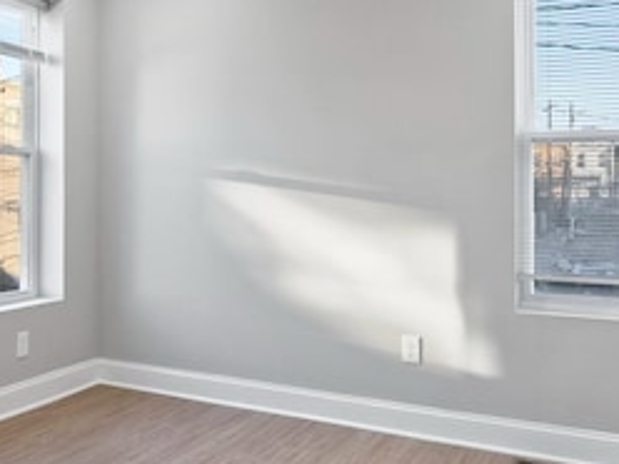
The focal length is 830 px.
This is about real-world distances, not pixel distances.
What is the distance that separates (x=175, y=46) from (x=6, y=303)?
171 cm

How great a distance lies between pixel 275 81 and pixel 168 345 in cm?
162

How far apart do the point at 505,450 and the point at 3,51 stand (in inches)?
122

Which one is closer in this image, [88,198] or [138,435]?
[138,435]

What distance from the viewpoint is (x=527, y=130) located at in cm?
402

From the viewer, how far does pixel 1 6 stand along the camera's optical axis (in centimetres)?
418

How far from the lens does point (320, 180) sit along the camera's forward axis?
4.33m

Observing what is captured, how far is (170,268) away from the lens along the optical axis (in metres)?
4.72

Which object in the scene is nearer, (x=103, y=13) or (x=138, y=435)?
(x=138, y=435)

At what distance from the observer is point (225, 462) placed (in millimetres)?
3716

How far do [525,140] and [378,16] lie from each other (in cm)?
92

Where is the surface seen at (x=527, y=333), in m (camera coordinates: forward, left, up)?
(4.00, -0.94, -0.43)

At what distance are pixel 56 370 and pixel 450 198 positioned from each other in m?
2.30

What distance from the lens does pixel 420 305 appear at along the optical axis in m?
4.17

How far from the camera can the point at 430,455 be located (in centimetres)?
398

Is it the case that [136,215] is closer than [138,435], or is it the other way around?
[138,435]

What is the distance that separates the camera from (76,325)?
4719 millimetres

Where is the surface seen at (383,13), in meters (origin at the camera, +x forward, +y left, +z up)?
(4.13, -0.36, 1.09)

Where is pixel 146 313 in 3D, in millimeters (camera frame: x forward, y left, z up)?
(4804, 958, -466)

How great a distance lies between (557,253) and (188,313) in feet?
6.37

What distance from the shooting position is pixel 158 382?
4.78m
